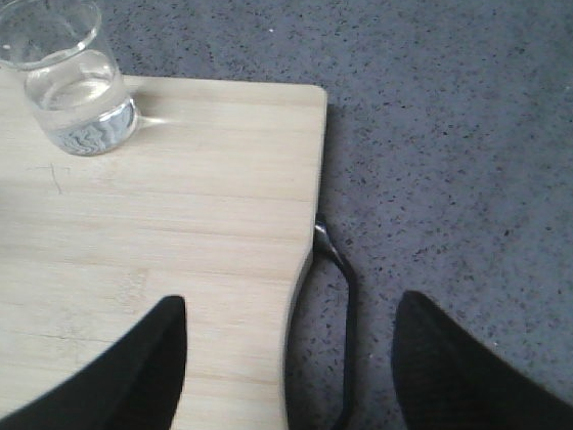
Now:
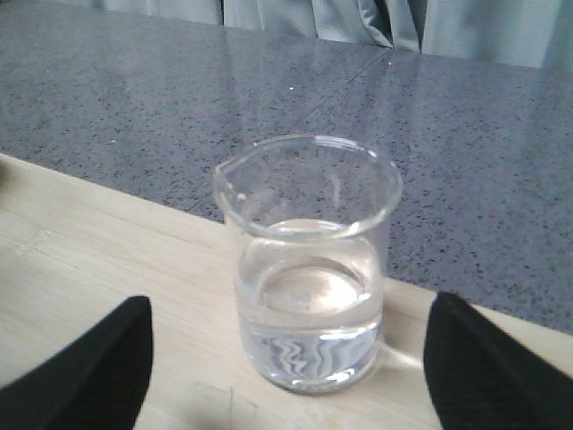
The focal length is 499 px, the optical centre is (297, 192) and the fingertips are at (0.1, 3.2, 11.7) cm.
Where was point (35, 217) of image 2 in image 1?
out of view
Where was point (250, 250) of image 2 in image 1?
[29, 81]
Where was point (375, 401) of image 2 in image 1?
[138, 146]
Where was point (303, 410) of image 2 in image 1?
[97, 162]
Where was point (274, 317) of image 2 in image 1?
[62, 118]
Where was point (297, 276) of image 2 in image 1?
[71, 89]
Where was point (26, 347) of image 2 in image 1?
out of view
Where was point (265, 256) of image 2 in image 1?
[41, 82]
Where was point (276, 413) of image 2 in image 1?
[81, 168]
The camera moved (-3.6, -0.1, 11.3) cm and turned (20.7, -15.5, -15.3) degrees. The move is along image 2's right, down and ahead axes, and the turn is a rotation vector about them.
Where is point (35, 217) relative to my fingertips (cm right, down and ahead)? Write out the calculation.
Same point in image 1: out of view, so can't triangulate
Depth ~ 22.4 cm
Right of the camera ~ -11.6 cm
Down from the camera ~ 1.1 cm
Offset = (right, down, depth) - fingertips = (-11.6, 1.1, 22.4) - (0.1, 3.2, 11.7) = (-11.7, -2.1, 10.7) cm
Is that point where the fingertips would close? no
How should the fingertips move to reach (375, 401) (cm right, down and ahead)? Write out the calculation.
Same point in image 1: (138, 146)
Lens distortion: small
Corrected for the turn = (138, 146) rotated by (-20.7, 15.5, 15.3) degrees = (269, 304)
Parallax in x = 269 - 375 = -106 px
Pixels from centre = 269 - 297 = -28 px
Depth = (focal length * move right - pixels from centre * move ahead) / parallax = (499 * (-3.6) - (-28) * 11.3) / (-106) = (-1796.4 - (-316.4)) / (-106) = -1480 / (-106) = 14.0 cm
Right of the camera = (x - centre x) * depth / focal length = (375 - 297) * 14.0 / 499 = 2.2 cm
Down from the camera = (y - centre y) * depth / focal length = (401 - 192) * 14.0 / 499 = 5.9 cm
Offset = (right, down, depth) - fingertips = (2.2, 5.9, 14.0) - (0.1, 3.2, 11.7) = (2.1, 2.7, 2.3) cm
Is that point where the fingertips would close? no
